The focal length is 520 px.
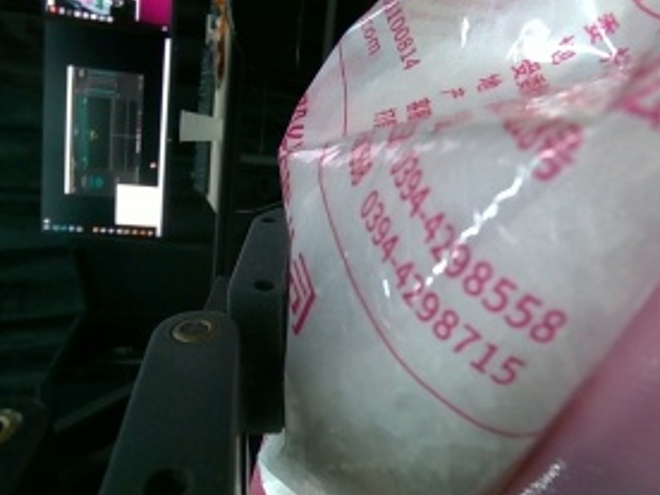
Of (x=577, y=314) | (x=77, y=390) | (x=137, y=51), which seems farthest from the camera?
(x=137, y=51)

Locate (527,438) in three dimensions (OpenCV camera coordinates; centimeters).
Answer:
(2.4, 2.4, 6.4)

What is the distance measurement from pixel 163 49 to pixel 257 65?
60.6 centimetres

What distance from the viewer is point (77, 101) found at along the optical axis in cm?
159.2

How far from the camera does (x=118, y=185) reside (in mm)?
1658

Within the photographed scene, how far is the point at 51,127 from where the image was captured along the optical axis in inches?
62.97

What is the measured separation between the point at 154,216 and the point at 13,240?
0.531m

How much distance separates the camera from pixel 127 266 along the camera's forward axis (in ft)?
5.833

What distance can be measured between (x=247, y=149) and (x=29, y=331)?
1026 mm

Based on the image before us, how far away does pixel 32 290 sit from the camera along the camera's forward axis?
182.6cm

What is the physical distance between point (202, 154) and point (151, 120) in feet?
0.847

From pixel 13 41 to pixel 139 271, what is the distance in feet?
2.755

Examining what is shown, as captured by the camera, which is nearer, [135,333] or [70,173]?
[70,173]

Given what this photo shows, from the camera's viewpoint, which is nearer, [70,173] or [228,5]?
[228,5]

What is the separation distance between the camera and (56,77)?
1.575 m

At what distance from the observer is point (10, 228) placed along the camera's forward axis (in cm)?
177.7

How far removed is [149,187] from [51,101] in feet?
1.250

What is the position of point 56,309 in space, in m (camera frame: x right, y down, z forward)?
(-0.977, 0.222, 1.850)

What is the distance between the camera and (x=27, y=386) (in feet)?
6.167

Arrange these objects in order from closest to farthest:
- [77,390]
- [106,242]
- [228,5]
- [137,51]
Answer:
[228,5], [77,390], [137,51], [106,242]

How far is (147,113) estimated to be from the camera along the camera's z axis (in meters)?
1.633

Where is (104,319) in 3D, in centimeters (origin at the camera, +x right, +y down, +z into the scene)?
(-79.0, 25.1, 181.4)

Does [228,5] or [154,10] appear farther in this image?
[154,10]
